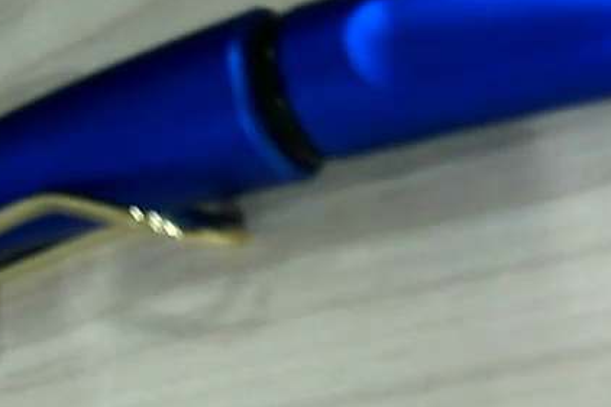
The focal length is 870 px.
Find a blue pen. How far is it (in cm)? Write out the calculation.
Pixel: (236, 109)
Edges: (241, 15), (297, 180)
Size in pixels = sqrt((297 - 241)^2 + (180 - 15)^2) = 174 px
Physical size: about 1.3 cm
Depth = focal length * physical size / size in pixels = 870 * 1.3 / 174 = 6.5 cm
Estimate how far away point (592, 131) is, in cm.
6.0
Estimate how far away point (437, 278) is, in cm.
6.5
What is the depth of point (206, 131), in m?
0.062
